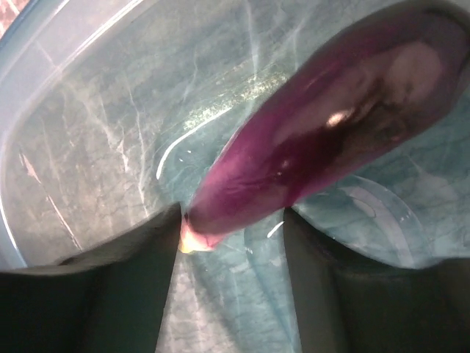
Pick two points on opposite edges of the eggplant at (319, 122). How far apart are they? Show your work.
True size: about 4.3 cm
Edges: (293, 76), (348, 173)
Apparent size = sqrt((348 - 293)^2 + (173 - 76)^2) = 112 px
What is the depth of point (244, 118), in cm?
15.1
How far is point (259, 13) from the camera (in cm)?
13.1
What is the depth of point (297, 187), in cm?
11.6
